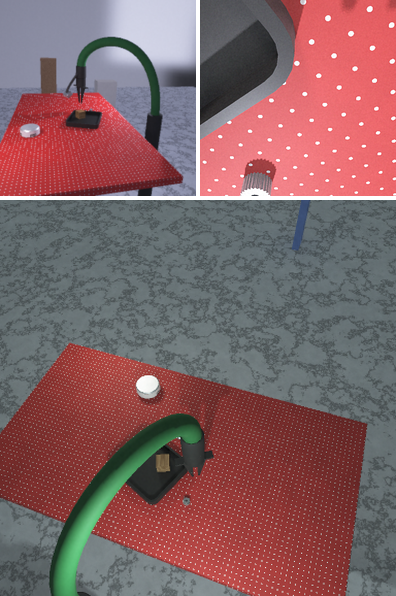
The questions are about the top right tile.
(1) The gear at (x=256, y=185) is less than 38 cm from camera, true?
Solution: yes
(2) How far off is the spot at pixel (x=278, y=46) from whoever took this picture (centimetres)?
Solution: 10.0 cm
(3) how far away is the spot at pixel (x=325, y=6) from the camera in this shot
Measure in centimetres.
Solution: 11.4 cm
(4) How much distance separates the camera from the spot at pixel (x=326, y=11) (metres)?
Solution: 0.116 m
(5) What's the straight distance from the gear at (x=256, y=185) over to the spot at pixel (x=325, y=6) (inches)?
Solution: 4.8 in
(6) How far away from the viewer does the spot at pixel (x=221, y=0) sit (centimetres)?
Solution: 11.1 cm
